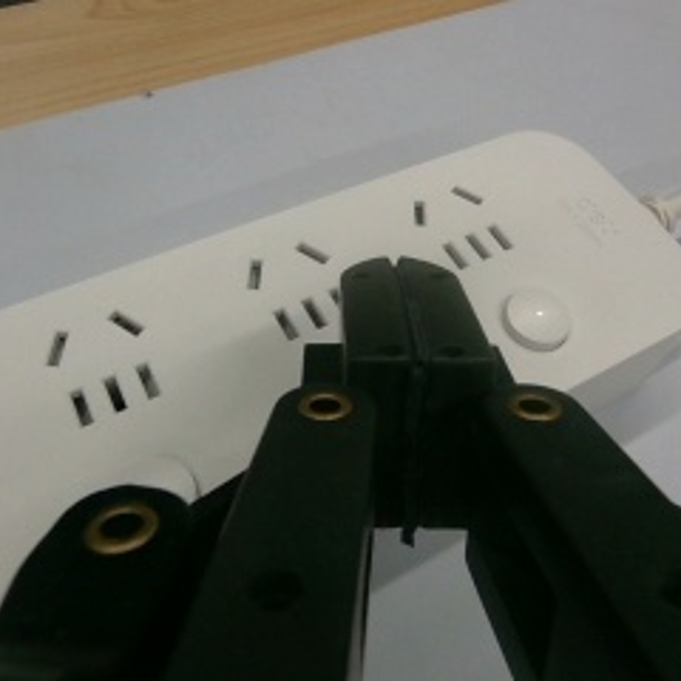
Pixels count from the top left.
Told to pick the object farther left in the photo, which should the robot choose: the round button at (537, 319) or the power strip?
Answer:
The power strip
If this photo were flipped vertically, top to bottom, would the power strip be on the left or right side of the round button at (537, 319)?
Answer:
Left
